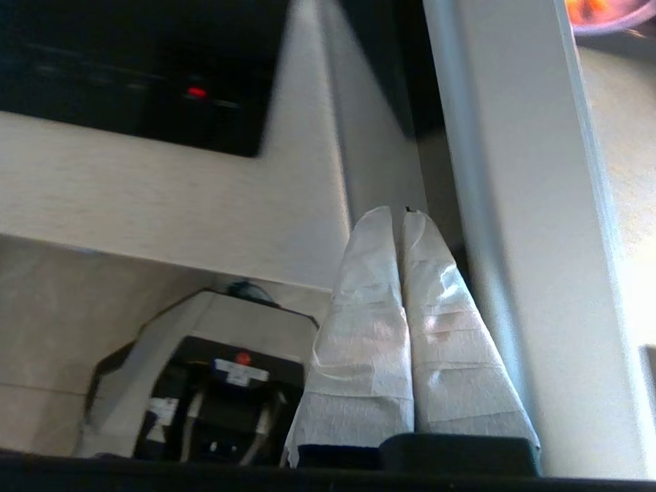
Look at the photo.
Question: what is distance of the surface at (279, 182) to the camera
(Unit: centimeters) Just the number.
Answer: 38.1

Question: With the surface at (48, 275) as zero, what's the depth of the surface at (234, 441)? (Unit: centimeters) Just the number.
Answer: -21.2

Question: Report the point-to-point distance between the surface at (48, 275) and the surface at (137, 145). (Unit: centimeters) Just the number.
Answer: 92.8

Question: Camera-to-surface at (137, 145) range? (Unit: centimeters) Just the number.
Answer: 37.8

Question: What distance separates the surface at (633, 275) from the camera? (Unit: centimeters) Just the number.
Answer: 39.3

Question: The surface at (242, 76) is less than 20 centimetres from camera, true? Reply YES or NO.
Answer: NO

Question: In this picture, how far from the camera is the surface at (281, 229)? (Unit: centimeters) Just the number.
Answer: 37.7

